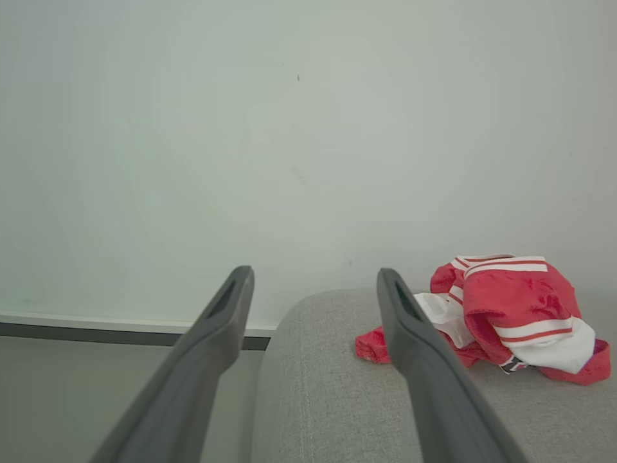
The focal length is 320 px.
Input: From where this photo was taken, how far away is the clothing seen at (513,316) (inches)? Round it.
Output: 9
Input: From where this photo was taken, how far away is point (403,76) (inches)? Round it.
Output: 21
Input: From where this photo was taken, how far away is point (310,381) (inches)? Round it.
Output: 11
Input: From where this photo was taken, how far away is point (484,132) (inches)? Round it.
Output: 23
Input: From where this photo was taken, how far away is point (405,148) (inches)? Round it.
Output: 23
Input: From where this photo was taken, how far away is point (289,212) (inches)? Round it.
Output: 25
